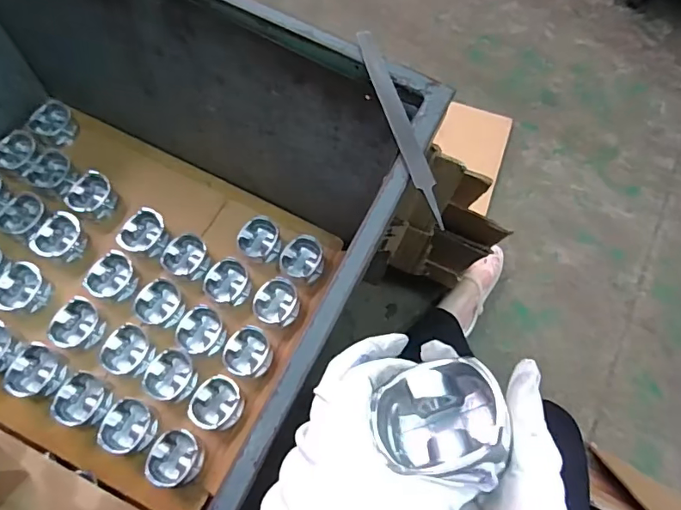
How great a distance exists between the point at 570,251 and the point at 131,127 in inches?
40.23

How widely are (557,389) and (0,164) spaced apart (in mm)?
1217

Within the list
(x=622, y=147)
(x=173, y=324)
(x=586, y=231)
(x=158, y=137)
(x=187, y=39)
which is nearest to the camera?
(x=187, y=39)

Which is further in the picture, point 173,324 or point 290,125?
point 173,324

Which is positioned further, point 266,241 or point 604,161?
point 604,161

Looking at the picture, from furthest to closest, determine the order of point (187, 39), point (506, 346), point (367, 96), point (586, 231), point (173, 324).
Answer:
point (586, 231), point (506, 346), point (173, 324), point (187, 39), point (367, 96)

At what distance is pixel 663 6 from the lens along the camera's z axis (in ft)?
5.062

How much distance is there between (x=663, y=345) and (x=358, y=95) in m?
1.046

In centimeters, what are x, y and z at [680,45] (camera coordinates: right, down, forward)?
(102.5, -63.4, 145.9)

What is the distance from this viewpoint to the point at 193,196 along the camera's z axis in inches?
34.95

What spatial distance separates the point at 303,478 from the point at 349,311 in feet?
2.770

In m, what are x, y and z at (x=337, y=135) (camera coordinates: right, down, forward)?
(-0.004, -0.154, 0.623)

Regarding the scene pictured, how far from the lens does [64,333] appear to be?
0.750 m

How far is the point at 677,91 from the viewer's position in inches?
57.58

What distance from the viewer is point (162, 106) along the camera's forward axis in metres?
0.772

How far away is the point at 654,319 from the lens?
1173 mm

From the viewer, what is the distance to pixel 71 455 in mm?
714

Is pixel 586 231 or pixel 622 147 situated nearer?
pixel 586 231

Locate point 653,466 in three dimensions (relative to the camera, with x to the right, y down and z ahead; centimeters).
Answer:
(67.5, 45.8, 104.5)

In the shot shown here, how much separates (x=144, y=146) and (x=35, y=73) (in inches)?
8.66

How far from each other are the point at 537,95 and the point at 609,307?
0.676 meters

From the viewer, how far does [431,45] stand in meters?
1.381

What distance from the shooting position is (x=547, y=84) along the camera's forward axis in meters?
1.405
